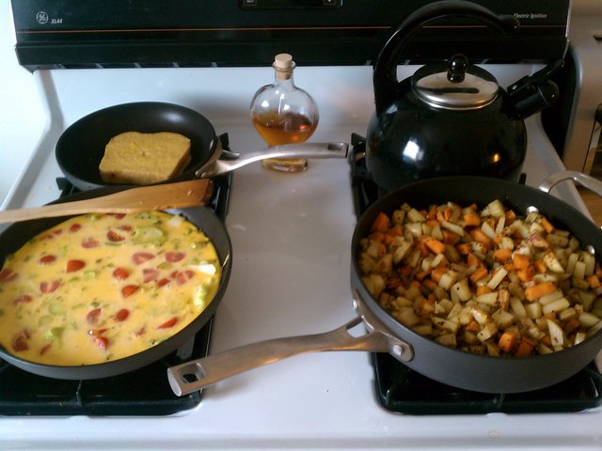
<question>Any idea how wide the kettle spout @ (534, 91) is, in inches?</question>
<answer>1.8</answer>
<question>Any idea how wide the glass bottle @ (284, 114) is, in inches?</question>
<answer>3.6</answer>
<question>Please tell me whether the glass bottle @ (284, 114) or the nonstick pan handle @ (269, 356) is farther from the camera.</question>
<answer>glass bottle</answer>
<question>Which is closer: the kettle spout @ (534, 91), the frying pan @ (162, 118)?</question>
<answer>kettle spout</answer>
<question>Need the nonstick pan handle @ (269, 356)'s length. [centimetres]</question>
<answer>22.4</answer>
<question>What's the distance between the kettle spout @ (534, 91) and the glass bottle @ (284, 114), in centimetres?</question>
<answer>33.3</answer>
